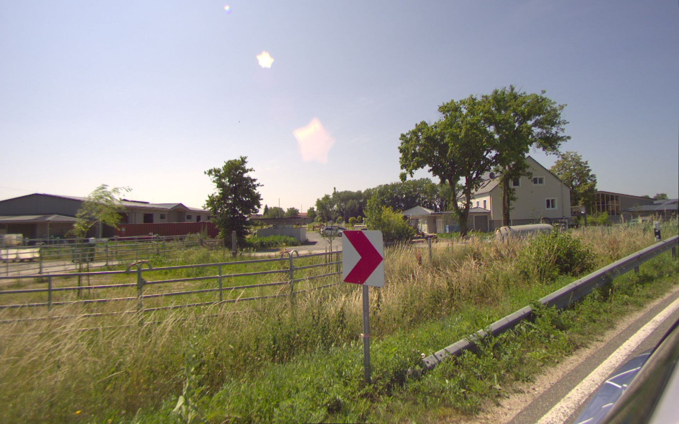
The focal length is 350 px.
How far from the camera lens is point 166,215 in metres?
67.6

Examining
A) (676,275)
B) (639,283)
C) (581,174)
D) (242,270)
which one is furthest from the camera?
(581,174)

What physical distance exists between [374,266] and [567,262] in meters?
5.34

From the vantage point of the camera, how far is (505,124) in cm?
3456

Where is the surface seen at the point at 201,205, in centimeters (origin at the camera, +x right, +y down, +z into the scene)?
(-1275, -24, 3360)

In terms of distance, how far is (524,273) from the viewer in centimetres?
932

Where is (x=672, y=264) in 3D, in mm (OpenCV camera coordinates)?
(9148, 1466, 9518)

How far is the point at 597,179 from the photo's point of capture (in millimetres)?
68398

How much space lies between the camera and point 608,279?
673 centimetres

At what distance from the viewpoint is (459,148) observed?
111ft

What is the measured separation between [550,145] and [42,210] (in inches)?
2501

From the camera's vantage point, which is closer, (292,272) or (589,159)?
(292,272)

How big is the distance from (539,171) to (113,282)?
5149cm

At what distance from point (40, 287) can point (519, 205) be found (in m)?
51.4

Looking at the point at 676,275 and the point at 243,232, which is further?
the point at 243,232

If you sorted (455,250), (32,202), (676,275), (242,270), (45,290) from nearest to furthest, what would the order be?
(676,275) < (455,250) < (45,290) < (242,270) < (32,202)

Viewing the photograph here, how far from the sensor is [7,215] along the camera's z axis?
4764 centimetres

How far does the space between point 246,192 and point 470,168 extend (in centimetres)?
2381

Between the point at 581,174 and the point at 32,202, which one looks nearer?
the point at 32,202

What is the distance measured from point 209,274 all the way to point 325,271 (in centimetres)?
556

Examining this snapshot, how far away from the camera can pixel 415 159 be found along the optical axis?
125ft

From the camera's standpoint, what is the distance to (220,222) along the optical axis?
111ft

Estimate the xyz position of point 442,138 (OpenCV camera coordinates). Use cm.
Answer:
(1206, -751, 3921)
